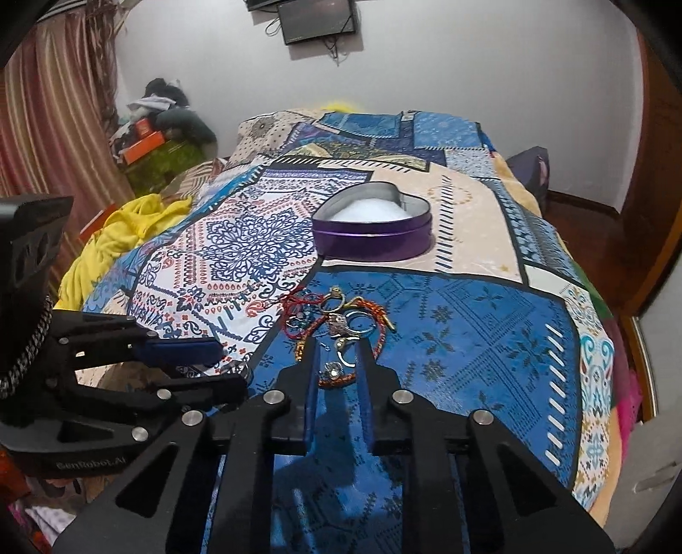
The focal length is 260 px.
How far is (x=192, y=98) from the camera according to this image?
1.326m

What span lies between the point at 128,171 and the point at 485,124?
89.43 inches

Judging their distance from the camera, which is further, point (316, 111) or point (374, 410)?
point (316, 111)

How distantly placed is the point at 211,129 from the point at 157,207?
1230 millimetres

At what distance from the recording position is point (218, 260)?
24.1 cm

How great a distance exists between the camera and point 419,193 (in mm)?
286

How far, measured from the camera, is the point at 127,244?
54.5cm

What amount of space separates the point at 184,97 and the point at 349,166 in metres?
1.814

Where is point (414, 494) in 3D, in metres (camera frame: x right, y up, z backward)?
(0.018, -0.047, -0.042)

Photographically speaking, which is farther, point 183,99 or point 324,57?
point 183,99

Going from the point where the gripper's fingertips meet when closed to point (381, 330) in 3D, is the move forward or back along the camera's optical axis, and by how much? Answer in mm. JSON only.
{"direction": "forward", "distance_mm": 30}

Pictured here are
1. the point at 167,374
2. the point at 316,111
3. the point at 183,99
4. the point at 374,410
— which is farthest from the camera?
the point at 183,99

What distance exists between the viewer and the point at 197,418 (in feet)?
0.207

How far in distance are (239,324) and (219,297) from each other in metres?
0.037

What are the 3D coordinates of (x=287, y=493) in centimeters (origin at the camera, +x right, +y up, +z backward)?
(-2.1, -10.0, -9.4)

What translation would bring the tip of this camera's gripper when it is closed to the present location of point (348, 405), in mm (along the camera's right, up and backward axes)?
(8, -29, -1)

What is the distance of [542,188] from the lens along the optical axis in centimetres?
96.8

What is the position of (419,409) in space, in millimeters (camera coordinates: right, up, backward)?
(27, -39, -71)

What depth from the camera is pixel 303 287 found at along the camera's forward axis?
0.205 m

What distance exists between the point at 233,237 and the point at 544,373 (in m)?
0.308

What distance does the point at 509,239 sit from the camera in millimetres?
197

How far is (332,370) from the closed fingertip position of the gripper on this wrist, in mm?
22

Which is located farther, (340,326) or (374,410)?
(340,326)

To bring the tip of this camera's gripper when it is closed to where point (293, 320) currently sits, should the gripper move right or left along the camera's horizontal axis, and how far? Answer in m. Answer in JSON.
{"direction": "left", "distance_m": 0.028}

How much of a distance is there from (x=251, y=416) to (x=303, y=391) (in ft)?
0.067

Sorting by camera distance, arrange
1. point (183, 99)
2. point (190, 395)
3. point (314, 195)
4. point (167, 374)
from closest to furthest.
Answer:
1. point (190, 395)
2. point (167, 374)
3. point (314, 195)
4. point (183, 99)

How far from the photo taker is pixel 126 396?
0.266 ft
